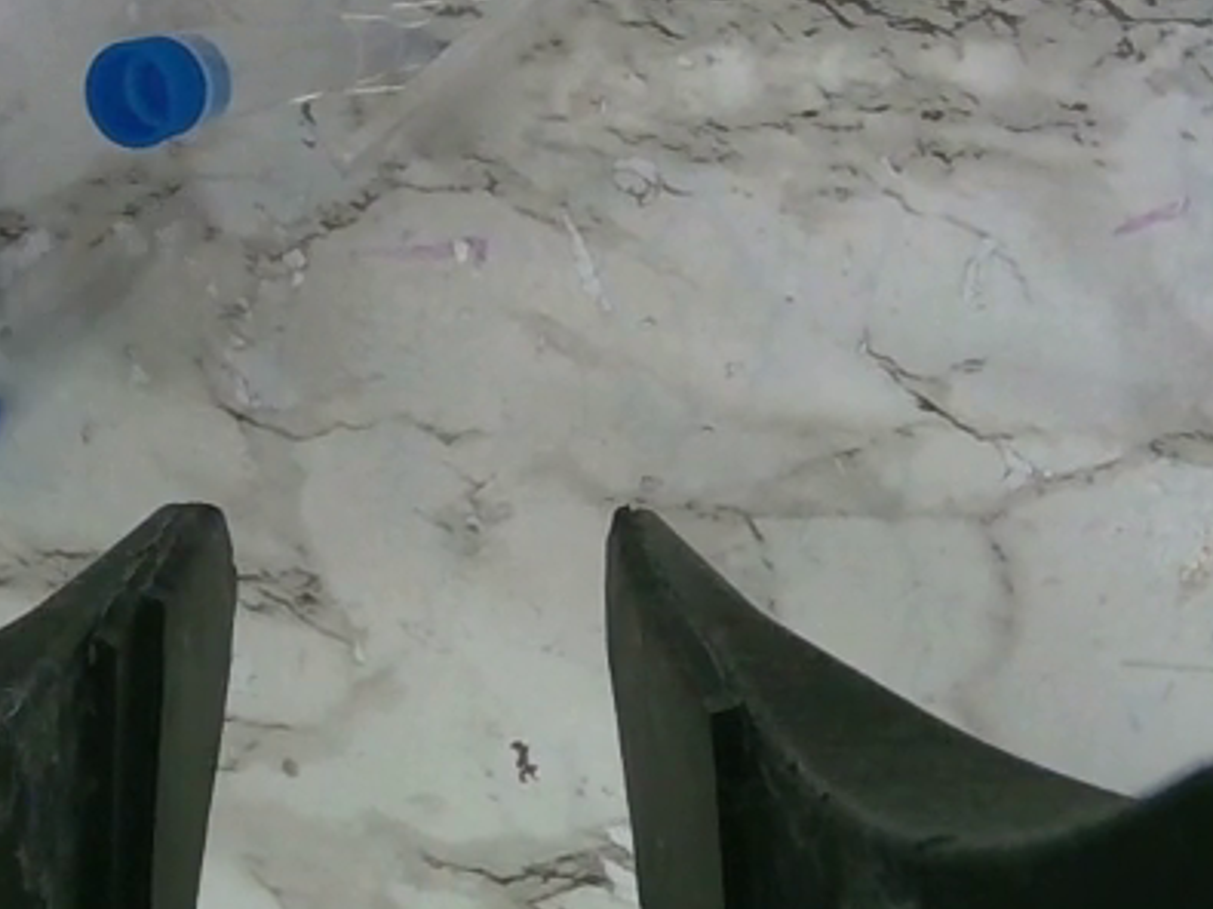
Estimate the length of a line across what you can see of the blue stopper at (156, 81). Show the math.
True size ≈ 1.3 cm
Edges: (156, 38), (156, 145)
Apparent size = 145 - 38 = 107 px
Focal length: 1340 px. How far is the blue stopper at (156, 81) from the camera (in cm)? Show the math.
Depth = focal length * true size / apparent size = 1340 * 1.3 / 107 = 16.3 cm
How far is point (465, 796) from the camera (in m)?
0.280
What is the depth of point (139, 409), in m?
0.275
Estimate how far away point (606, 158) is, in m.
0.233
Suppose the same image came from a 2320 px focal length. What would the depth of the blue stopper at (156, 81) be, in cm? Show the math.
Depth = focal length * true size / apparent size = 2320 * 1.3 / 107 = 28.2 cm
